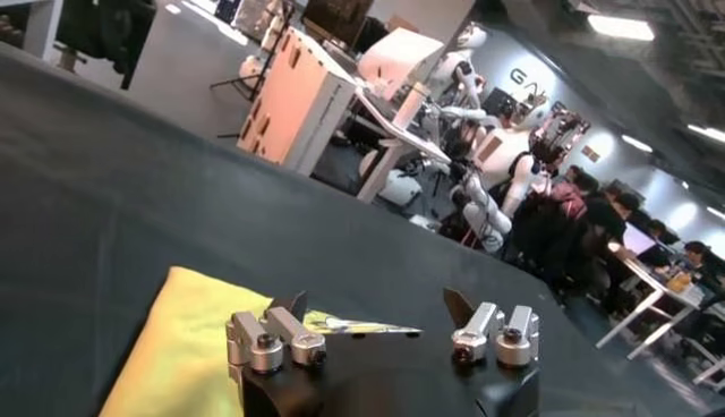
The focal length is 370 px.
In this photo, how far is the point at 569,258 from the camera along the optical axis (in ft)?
10.180

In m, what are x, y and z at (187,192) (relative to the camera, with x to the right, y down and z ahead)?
(-0.198, -0.020, 0.418)

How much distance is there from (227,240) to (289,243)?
8.1 cm

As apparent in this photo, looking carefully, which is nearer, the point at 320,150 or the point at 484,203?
the point at 320,150

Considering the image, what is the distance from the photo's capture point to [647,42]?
5737 millimetres

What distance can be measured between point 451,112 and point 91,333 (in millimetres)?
2796

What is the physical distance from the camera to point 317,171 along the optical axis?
2.832 m

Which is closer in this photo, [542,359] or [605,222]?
[542,359]

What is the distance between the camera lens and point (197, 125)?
2.378 m

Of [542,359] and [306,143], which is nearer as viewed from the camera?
[542,359]

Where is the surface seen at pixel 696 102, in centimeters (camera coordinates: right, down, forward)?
(505.5, -162.6, 559.7)

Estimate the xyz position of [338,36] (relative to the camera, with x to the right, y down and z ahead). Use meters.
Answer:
(-0.137, -0.947, 2.033)

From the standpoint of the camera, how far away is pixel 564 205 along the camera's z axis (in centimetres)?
297.3

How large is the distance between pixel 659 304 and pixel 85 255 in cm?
393.3

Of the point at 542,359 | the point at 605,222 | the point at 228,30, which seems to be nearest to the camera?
the point at 542,359

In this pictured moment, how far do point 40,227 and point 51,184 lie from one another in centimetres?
5.7

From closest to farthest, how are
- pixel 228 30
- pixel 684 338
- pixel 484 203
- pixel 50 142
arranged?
1. pixel 50 142
2. pixel 484 203
3. pixel 684 338
4. pixel 228 30

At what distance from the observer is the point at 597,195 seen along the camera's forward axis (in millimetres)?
3082

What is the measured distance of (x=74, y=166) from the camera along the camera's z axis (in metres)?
0.353

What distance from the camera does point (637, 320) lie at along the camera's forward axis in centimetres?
336.6

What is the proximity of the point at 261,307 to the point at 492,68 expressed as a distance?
7695mm

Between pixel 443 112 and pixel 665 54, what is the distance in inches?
200.20

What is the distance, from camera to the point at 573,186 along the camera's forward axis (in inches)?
123.67
